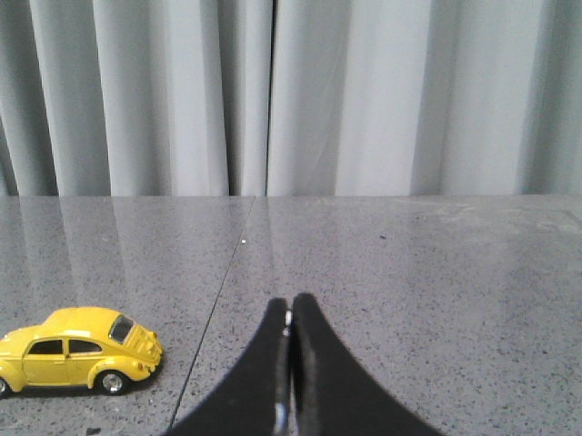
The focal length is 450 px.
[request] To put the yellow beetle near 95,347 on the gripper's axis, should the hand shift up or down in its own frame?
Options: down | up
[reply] down
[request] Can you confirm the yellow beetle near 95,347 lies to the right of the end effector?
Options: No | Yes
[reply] No
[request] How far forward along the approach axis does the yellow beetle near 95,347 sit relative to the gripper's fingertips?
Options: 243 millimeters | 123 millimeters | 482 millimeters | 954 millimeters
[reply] 123 millimeters
